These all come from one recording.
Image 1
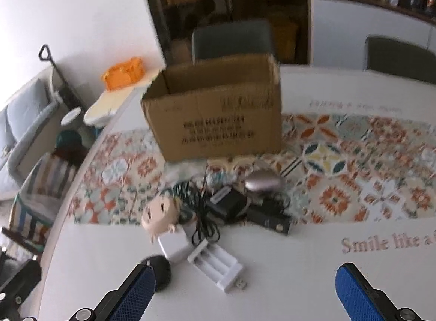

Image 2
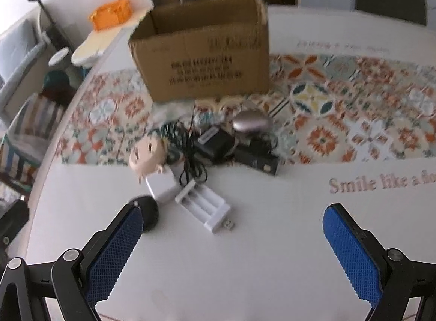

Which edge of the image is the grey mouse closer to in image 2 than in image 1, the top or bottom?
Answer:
Top.
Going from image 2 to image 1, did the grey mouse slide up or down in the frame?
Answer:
Down.
